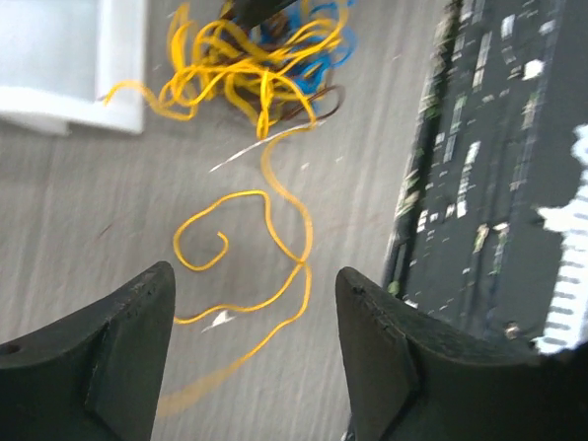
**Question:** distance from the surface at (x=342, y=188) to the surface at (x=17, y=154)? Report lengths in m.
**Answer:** 0.209

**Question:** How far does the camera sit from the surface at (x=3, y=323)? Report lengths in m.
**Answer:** 0.258

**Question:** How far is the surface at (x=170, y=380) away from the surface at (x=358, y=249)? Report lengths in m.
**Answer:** 0.151

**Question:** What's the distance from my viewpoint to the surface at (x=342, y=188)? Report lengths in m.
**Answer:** 0.284

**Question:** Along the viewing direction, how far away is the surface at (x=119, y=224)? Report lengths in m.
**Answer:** 0.265

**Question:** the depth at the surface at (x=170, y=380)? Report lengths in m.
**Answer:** 0.274

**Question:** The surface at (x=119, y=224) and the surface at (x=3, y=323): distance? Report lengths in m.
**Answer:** 0.098

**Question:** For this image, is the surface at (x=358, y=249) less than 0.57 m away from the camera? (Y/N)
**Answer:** Y

